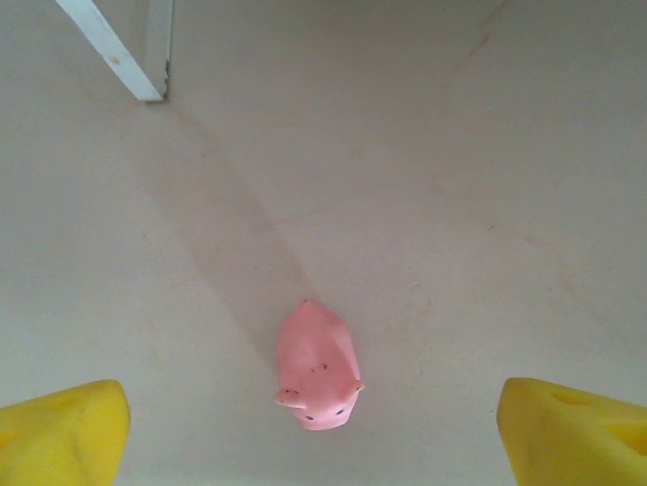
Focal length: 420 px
Input: An instruction says 'move ___ from the white shelf leg near x=149, y=89 to reach the pink pig toy near x=320, y=383' in the camera's view. Which word would make it wrong, right or left? Return JSON.
Output: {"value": "left"}
Input: With y pointing up, when moving the mouse from the white shelf leg near x=149, y=89 to the pink pig toy near x=320, y=383, is the vertical offset negative or positive? Return JSON.
Output: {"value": "negative"}
Input: Would pulling the white shelf leg near x=149, y=89 toward the pink pig toy near x=320, y=383 mean dragging it to the left in the image? Return JSON.
Output: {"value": "no"}
